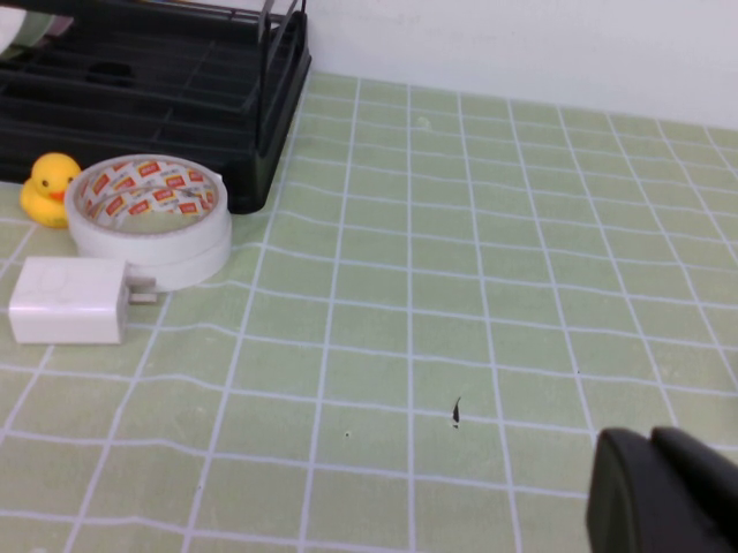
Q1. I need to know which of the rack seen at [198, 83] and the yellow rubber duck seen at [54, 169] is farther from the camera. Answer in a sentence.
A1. Of the rack seen at [198, 83] and the yellow rubber duck seen at [54, 169], the more remote from the camera is the rack.

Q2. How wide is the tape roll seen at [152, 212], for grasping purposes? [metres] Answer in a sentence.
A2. In reality, the tape roll seen at [152, 212] is 0.088 metres wide.

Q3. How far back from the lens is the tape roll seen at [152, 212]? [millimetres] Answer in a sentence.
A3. The camera sees the tape roll seen at [152, 212] at a depth of 460 millimetres.

